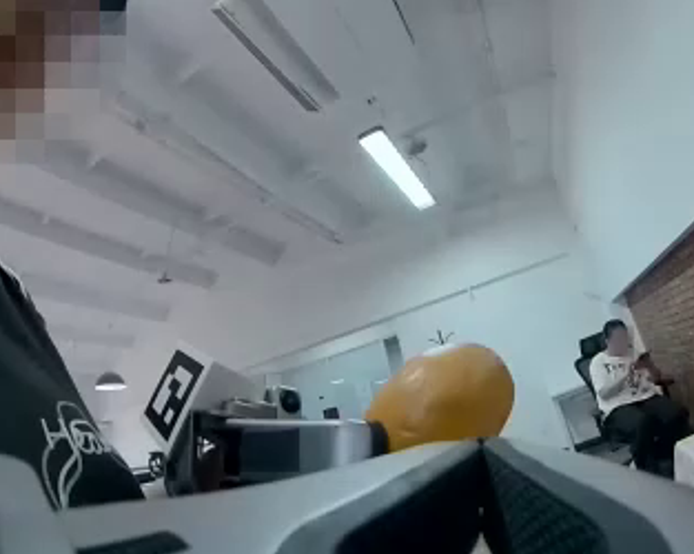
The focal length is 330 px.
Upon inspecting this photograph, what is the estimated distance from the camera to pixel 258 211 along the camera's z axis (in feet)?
14.098

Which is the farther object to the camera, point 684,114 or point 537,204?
point 537,204

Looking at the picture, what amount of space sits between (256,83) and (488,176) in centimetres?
252.3

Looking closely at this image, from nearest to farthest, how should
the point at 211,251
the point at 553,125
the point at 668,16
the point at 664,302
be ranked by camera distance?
the point at 668,16, the point at 664,302, the point at 553,125, the point at 211,251

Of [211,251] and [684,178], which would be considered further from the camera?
[211,251]

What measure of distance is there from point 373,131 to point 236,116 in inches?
44.85

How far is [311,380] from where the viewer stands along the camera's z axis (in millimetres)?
4910

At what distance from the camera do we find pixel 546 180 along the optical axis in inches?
138.33

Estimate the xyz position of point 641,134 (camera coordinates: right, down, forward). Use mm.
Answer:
(1360, -738, 1117)

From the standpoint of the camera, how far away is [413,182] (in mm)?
2941

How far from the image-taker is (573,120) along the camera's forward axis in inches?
80.38

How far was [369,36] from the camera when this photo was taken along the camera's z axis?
5.382ft

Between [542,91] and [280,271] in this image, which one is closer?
[542,91]

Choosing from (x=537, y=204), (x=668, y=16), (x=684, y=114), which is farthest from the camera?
(x=537, y=204)

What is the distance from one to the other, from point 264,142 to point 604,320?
12.514 ft

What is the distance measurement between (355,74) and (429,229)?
8.608 ft

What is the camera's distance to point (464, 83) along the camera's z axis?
2281 mm

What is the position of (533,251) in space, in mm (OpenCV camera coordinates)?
(2107, -306, 3436)

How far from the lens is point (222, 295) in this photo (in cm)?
602.8

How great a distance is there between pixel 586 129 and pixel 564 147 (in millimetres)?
774

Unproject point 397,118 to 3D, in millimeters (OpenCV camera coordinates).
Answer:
(362, -1340, 2699)

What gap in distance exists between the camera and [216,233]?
4.429m

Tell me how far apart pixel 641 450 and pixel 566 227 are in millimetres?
2683
